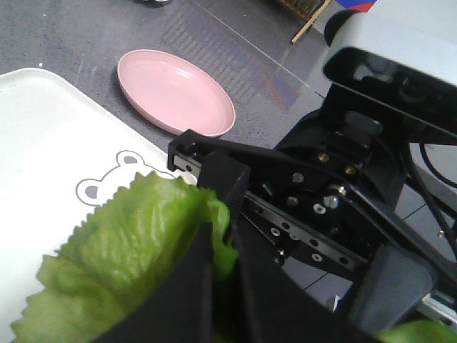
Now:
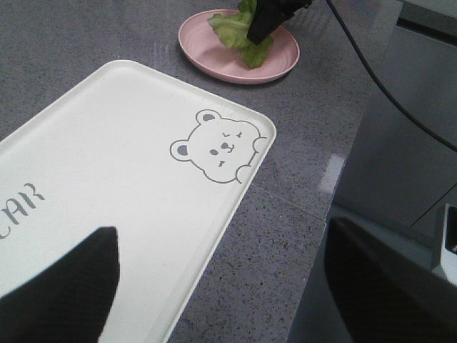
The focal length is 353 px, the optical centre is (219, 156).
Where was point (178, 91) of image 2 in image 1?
[102, 123]
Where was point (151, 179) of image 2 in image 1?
[43, 220]
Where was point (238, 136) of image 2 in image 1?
hidden
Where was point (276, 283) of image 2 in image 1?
out of view
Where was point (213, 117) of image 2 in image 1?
[135, 161]
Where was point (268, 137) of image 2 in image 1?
hidden
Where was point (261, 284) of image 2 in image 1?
out of view
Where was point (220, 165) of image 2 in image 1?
hidden
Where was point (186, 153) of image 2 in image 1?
[94, 197]
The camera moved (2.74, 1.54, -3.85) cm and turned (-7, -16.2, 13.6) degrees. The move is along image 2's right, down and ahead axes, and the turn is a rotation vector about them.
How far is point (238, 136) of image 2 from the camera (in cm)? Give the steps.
In image 1: hidden, so can't triangulate
Depth by eye ≈ 46.3 cm
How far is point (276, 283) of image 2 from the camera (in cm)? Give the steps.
In image 1: out of view, so can't triangulate
Depth by eye ≈ 34.4 cm
